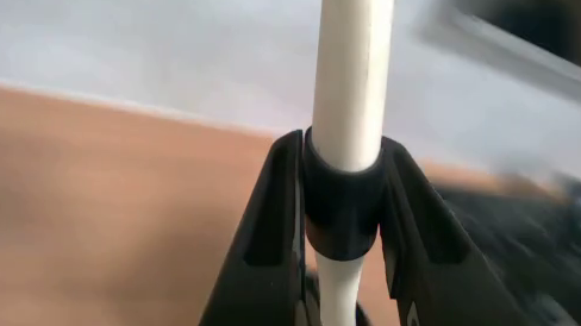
Query: From this vantage point, how far off is point (305, 54)?
Result: 72.2 cm.
Query: Point (173, 94) or point (185, 236), farther from camera?
Result: Point (173, 94).
Query: camera to point (54, 124) distance pls
Result: 60.1 cm.
Query: Give the 3D distance separating point (418, 89) and point (32, 168).
Result: 74.4 cm.
